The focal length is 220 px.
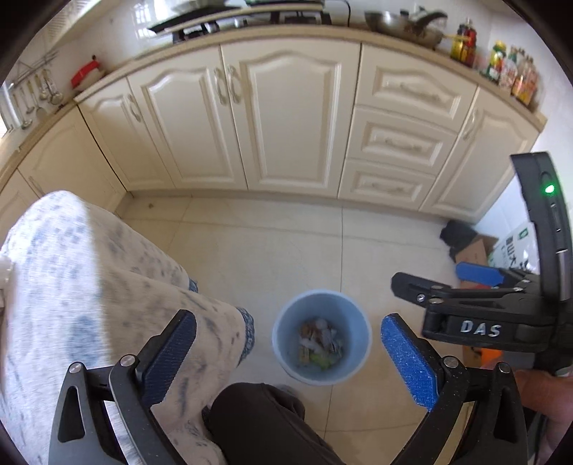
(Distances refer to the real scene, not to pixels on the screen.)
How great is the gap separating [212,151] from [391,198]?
2.561ft

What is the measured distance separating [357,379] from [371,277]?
1.310 ft

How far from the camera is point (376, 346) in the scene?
2.378ft

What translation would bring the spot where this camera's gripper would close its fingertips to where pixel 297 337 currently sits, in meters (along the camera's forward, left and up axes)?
(0.579, -0.030, -0.247)

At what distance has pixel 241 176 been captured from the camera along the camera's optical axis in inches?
36.22

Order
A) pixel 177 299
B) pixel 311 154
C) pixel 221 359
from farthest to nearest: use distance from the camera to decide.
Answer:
pixel 311 154 → pixel 221 359 → pixel 177 299

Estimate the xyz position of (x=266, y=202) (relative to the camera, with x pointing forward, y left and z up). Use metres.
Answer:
(1.044, 0.102, 0.228)

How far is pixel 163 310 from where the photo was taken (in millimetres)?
150

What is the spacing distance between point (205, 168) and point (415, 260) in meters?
1.005

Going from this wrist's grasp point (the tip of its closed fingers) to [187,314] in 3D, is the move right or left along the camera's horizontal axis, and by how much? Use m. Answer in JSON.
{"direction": "left", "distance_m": 0.048}

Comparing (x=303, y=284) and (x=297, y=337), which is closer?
(x=297, y=337)

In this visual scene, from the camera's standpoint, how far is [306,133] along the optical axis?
704 millimetres

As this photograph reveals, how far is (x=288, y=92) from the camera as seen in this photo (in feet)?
1.867

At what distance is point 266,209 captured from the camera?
1.026m

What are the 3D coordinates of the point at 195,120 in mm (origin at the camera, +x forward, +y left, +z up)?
(672, 337, 478)

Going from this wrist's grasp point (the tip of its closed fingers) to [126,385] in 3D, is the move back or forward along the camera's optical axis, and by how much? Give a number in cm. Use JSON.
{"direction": "back", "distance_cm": 8.0}

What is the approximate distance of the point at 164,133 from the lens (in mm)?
717

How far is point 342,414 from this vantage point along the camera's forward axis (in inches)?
23.85

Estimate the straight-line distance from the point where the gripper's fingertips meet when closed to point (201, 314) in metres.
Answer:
0.104

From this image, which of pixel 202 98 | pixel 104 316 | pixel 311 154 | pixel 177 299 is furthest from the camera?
pixel 311 154

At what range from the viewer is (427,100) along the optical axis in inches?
19.42

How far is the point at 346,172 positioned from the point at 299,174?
186 millimetres

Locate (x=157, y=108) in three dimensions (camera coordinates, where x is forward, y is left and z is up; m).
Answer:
(0.610, 0.485, 0.531)

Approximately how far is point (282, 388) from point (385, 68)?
41.35 inches

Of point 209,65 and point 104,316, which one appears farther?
point 209,65

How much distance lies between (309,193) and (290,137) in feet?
0.971

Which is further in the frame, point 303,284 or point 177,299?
point 303,284
